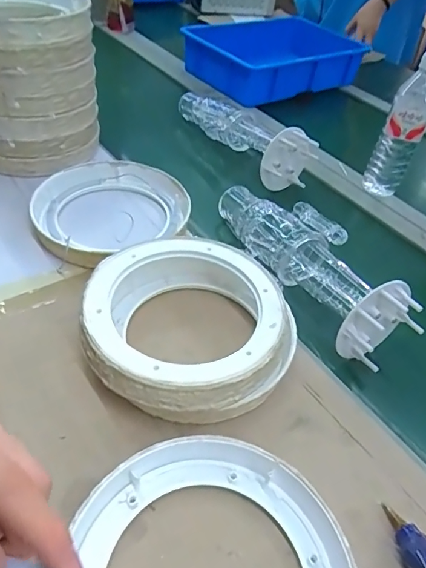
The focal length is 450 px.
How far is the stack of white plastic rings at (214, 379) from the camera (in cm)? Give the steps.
Opposite edges: (80, 331), (296, 331)
Physical span ~ 23.0 cm
Span in the image = 296 - 80 = 216 px
Depth = focal length * physical span / span in the image = 450 * 23.0 / 216 = 47.9 cm
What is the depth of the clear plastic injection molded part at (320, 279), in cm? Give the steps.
Opposite edges: (223, 193), (378, 369)
Physical span ~ 30.3 cm
Span in the image = sqrt((378 - 223)**2 + (369 - 193)**2) = 235 px
Depth = focal length * physical span / span in the image = 450 * 30.3 / 235 = 58.0 cm
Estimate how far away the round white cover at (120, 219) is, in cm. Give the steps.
Opposite edges: (36, 235), (177, 180)
Physical span ~ 21.6 cm
Span in the image = sqrt((177 - 36)**2 + (235 - 180)**2) = 151 px
Depth = focal length * physical span / span in the image = 450 * 21.6 / 151 = 64.4 cm
